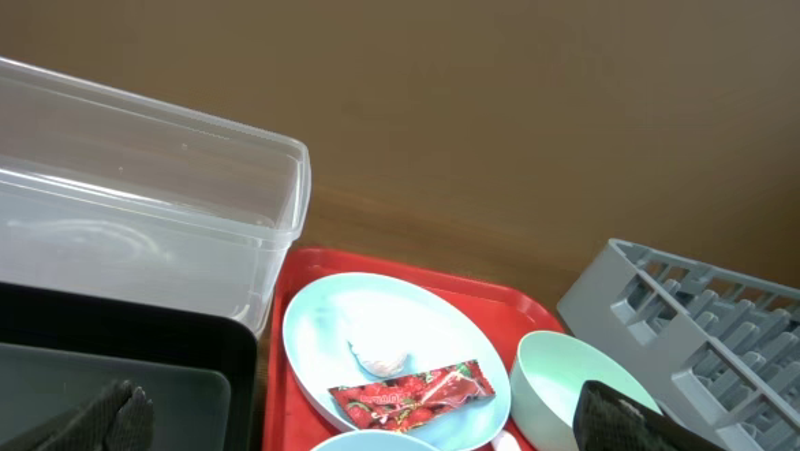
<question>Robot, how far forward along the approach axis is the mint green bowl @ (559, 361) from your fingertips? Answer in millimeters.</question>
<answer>About 235 mm</answer>
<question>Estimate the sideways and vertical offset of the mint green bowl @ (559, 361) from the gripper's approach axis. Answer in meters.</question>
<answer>0.172 m to the right, then 0.189 m down</answer>
